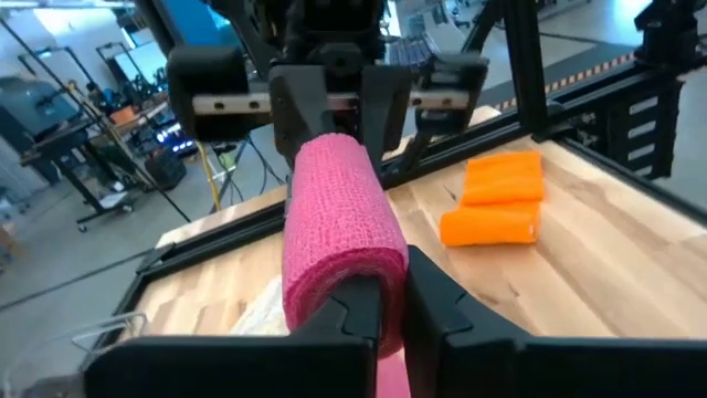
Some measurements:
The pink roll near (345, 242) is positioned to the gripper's left.
